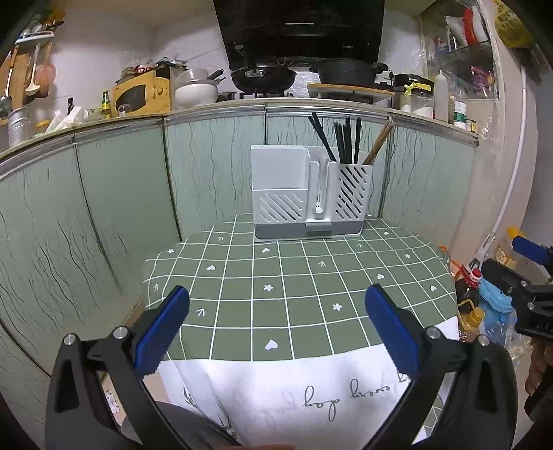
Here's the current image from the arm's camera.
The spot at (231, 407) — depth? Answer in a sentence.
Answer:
I'd estimate 16.0 cm.
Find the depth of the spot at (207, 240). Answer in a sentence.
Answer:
That's 43.4 cm.
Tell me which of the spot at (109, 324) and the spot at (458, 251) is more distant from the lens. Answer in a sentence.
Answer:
The spot at (458, 251) is more distant.
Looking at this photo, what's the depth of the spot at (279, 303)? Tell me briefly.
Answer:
Depth: 29.1 cm.
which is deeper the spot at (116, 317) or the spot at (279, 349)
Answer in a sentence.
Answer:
I think the spot at (116, 317).
